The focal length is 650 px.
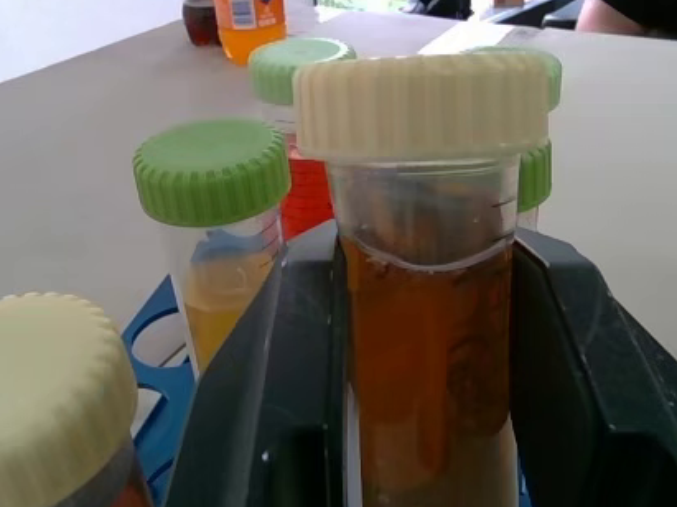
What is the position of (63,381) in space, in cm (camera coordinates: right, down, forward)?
(-4.0, 1.9, 9.8)

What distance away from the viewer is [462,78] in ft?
0.23

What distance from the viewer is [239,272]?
157mm

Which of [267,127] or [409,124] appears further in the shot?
[267,127]

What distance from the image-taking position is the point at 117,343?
10.5 centimetres

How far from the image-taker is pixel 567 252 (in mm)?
84

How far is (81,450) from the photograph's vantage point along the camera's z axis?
95 millimetres

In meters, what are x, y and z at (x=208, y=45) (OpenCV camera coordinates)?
(-0.141, -0.227, 0.694)

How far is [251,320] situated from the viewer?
84 mm

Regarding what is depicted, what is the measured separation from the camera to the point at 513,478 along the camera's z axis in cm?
9.7

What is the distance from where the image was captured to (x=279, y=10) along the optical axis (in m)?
0.60

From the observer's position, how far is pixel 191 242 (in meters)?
0.15

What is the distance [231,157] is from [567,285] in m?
0.09

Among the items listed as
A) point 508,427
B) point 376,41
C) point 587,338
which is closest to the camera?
point 587,338

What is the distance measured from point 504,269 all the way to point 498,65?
27 mm

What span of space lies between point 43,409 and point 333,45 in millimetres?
159

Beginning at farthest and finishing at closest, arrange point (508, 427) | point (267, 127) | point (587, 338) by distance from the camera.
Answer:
point (267, 127)
point (508, 427)
point (587, 338)

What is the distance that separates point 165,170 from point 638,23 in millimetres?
806

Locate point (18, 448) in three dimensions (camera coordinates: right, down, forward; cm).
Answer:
(-4.3, 2.6, 9.0)

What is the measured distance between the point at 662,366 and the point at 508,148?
29mm

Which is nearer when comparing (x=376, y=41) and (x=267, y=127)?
(x=267, y=127)

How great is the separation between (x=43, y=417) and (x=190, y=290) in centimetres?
7.3
